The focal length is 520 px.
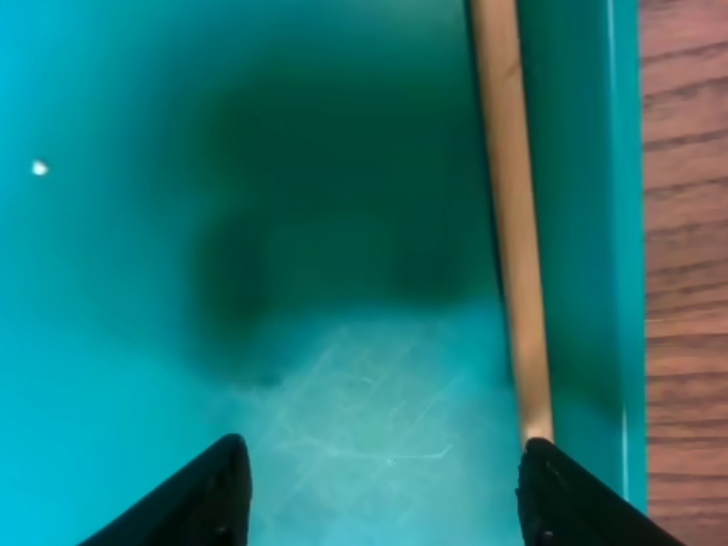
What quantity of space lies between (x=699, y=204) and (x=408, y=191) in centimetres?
5.7

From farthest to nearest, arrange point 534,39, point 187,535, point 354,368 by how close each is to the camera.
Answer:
point 354,368 → point 534,39 → point 187,535

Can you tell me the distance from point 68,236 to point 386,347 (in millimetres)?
68

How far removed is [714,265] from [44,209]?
134 mm

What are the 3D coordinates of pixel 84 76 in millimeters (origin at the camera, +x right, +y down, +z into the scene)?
(-49, -35, 94)

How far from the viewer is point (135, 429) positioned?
12.2cm

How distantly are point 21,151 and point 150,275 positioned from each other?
0.032 m

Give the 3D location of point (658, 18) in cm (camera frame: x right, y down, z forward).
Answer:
(5.1, -4.5, 8.8)

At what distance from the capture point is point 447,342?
0.362 ft

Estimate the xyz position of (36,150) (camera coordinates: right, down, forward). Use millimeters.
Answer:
(-62, -23, 100)

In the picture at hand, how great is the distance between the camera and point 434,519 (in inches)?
4.93

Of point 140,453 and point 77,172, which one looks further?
point 140,453

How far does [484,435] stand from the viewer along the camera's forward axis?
0.384 feet

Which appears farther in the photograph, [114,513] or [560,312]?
[114,513]

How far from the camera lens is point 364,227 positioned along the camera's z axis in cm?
10.3

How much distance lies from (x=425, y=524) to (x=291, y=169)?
0.090 m

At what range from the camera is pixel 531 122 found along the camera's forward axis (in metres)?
0.094

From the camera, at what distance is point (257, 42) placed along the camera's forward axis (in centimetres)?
9.1

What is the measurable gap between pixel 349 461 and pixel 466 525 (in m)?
0.033

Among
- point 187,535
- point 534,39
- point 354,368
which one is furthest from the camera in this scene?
point 354,368

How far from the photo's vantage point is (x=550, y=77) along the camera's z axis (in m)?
0.090

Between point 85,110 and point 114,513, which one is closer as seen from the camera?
point 85,110

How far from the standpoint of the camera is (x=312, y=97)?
0.310 ft
